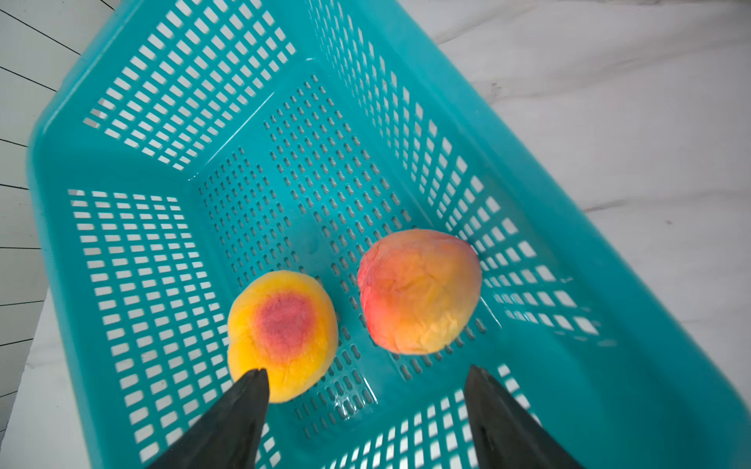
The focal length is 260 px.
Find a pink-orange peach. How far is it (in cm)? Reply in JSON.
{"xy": [418, 290], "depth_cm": 12.9}
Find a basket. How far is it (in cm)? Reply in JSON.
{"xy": [121, 252], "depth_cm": 21.1}
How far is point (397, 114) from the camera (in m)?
0.15
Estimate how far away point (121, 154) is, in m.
0.24
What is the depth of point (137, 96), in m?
0.22
